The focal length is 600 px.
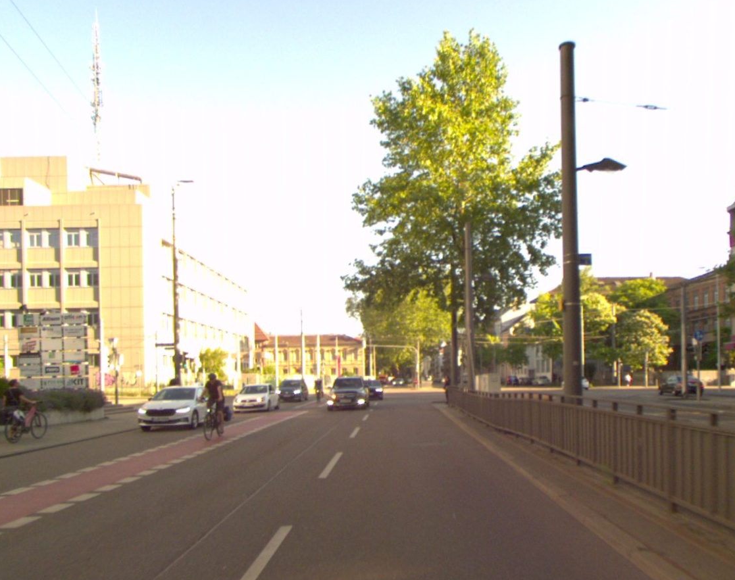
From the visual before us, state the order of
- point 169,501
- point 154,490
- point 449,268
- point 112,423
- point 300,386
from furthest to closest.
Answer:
1. point 300,386
2. point 449,268
3. point 112,423
4. point 154,490
5. point 169,501

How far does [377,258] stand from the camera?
26.5 metres

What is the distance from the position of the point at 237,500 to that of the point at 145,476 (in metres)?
3.29

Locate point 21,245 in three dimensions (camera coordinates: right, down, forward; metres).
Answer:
(-40.11, -4.68, 72.94)

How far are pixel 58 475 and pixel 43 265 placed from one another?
68194mm

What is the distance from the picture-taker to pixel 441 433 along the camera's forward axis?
17.0 m

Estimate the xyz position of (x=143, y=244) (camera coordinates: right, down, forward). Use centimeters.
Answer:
(-2555, -477, 7134)

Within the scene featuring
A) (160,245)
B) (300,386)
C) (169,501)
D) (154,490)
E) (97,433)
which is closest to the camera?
(169,501)

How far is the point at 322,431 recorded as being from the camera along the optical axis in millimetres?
17761

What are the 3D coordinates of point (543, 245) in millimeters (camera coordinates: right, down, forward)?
(7623, -1798, 26093)

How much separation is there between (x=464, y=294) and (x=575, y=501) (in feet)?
61.6

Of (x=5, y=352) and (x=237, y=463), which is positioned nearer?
(x=237, y=463)

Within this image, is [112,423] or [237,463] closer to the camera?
[237,463]

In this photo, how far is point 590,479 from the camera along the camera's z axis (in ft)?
23.3

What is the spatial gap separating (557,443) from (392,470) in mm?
3019

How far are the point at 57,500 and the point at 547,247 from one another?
22.0m

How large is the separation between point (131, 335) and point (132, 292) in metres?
10.7

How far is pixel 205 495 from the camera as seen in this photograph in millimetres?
8572

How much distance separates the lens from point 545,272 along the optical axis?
87.8 ft

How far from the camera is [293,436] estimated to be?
1671 centimetres

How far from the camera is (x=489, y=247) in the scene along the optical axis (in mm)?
25528

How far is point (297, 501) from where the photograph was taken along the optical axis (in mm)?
7790
